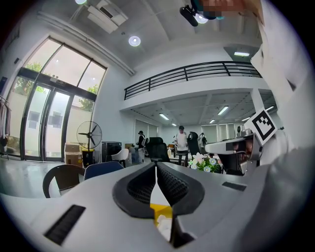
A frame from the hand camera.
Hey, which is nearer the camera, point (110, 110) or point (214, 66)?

point (214, 66)

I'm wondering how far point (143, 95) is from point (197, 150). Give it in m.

2.59 m

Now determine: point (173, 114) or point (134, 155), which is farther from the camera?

point (173, 114)

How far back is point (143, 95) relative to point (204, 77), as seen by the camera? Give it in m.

0.81 m

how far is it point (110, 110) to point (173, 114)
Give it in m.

3.50 m

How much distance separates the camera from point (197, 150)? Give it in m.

1.34 m

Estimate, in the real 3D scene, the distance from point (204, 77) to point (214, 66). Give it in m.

0.65 m

